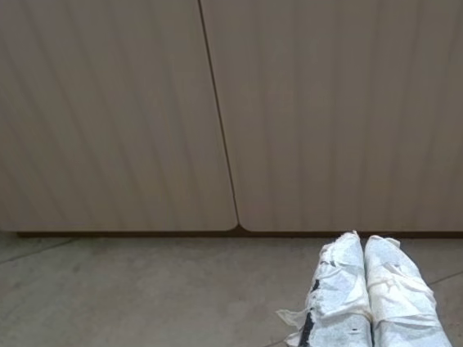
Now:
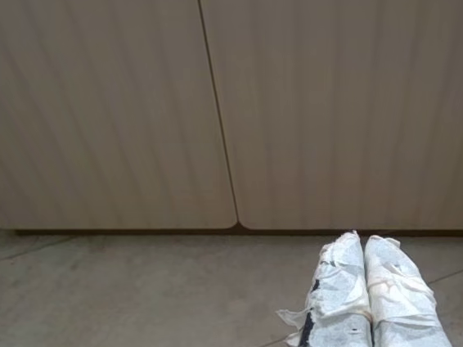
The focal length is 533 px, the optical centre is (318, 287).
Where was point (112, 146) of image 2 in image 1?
[113, 149]
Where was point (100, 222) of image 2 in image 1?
[101, 224]
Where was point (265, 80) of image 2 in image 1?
[265, 83]
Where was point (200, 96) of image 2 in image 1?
[201, 99]
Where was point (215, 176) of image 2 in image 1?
[216, 178]
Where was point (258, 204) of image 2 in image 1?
[259, 206]
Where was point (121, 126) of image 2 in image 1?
[122, 129]
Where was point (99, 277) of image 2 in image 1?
[100, 279]
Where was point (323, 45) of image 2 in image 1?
[323, 48]
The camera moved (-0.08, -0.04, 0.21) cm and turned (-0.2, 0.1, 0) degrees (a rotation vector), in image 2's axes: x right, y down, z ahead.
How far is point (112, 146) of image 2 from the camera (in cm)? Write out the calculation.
In image 1: (113, 149)
Lens distortion: small
With the camera's turn undone = (113, 149) rotated by (0.2, -0.1, 0) degrees = (112, 147)
Shift in y = 147 - 146 = 1 px, too small to triangulate
Estimated depth ~ 76.5 cm
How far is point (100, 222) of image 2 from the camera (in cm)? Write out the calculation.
In image 1: (101, 224)
Lens distortion: small
With the camera's turn undone = (101, 224) rotated by (0.2, -0.1, 0) degrees = (100, 222)
Shift in x = 100 - 100 = 0 px, too small to triangulate
Estimated depth ~ 90.5 cm
